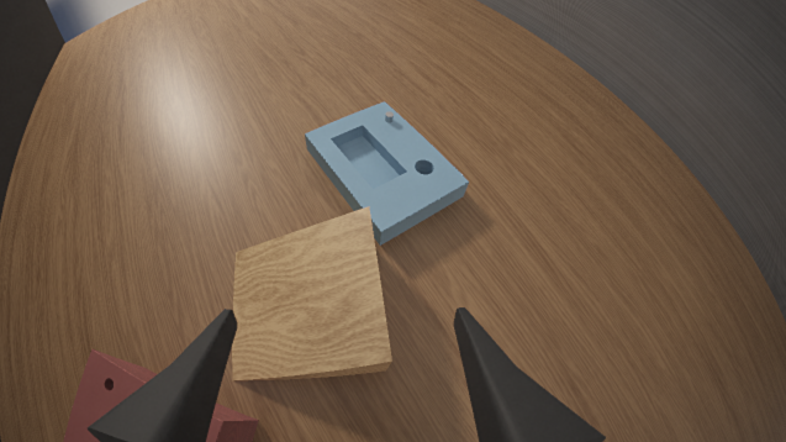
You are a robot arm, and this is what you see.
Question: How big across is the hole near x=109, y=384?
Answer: 0.8 centimeters

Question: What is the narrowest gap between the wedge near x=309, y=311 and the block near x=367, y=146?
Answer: 0.6 centimeters

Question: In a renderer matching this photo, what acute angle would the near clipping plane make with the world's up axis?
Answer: 57 deg

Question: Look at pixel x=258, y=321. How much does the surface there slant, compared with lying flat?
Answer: 24 deg

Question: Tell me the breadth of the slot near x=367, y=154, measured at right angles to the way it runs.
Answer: 3.8 centimeters

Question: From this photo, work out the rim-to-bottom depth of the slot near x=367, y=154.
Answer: 1.5 centimeters

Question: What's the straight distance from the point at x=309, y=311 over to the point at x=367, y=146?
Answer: 18.3 centimeters

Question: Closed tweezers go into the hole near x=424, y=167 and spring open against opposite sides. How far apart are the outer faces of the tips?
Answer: 1.8 centimeters

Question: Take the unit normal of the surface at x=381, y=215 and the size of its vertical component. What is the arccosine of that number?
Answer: 0 deg

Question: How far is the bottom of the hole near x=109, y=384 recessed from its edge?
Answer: 0.7 centimeters

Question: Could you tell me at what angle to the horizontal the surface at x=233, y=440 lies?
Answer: 90 deg

